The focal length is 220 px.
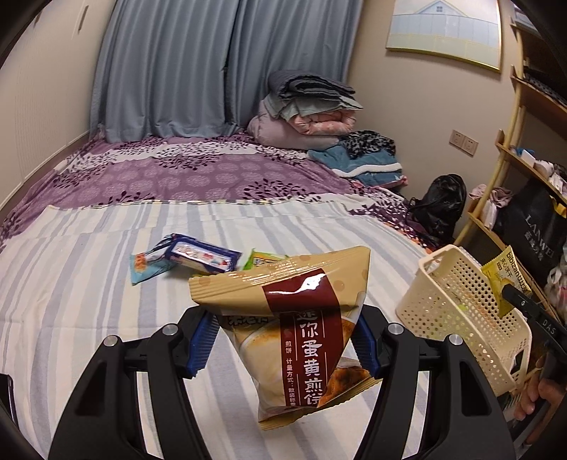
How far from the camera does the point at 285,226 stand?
1.706 feet

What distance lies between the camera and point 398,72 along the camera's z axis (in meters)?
1.025

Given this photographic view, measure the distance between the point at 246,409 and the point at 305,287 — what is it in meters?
0.197

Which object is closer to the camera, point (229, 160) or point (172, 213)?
point (172, 213)

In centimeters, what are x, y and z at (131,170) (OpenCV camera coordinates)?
(-64.6, -26.9, 75.3)

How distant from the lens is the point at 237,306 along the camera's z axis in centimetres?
8.2

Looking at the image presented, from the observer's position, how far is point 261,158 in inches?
44.45

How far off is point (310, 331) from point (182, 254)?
0.261 metres

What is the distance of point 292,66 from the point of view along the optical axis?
1328 millimetres

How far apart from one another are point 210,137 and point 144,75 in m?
0.649

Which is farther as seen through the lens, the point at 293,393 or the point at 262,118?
the point at 262,118

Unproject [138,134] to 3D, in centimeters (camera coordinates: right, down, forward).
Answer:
(-89.7, -61.4, 104.8)

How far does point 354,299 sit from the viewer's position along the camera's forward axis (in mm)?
82

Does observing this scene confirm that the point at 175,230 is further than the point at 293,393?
Yes

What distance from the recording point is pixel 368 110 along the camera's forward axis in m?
1.355

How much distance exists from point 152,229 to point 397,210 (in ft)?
3.356

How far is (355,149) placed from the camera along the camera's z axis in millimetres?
1169

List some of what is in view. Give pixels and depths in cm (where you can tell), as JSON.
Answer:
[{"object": "basket", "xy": [461, 304]}, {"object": "light blue packet", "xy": [147, 267], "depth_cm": 29.7}, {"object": "purple patterned cover", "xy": [198, 173], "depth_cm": 83.5}, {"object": "striped sheet", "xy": [89, 283]}, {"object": "wooden shelf", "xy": [525, 166]}, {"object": "black bag", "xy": [439, 205], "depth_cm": 78.2}]
